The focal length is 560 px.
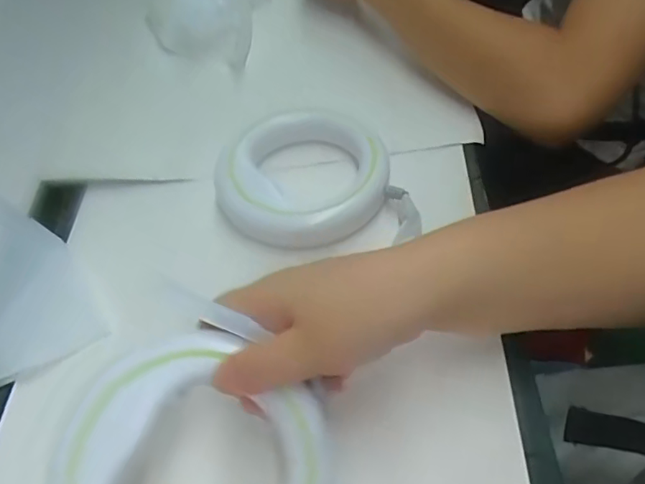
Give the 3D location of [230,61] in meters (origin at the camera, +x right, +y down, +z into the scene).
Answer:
(-0.090, -0.175, 0.544)

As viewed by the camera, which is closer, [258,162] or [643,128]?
[258,162]

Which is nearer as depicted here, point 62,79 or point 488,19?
point 488,19

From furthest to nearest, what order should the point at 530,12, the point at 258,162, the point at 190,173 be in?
1. the point at 530,12
2. the point at 190,173
3. the point at 258,162

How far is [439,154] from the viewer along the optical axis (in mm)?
471

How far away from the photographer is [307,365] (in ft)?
0.881

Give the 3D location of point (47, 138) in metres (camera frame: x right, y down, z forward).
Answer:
(-0.286, -0.108, 0.582)

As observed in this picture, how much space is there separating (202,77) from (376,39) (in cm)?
17.5

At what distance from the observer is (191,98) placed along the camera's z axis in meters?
0.557

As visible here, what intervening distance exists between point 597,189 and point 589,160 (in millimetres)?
382

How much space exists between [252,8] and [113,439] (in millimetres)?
457

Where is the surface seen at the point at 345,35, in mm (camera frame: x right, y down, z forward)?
(23, -205, 558)

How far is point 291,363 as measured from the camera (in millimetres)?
268

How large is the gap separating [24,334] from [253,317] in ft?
0.587

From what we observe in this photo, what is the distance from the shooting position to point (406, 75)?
20.42 inches

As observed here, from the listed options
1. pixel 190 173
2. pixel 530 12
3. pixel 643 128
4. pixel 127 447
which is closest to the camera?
pixel 127 447

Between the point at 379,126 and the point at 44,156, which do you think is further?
the point at 44,156

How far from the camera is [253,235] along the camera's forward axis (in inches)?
16.24

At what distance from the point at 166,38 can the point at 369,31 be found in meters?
0.205

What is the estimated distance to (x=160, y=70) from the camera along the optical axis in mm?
566

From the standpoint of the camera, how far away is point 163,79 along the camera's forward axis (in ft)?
1.852

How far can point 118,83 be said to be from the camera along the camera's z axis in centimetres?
57.9

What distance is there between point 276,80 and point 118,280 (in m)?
0.243
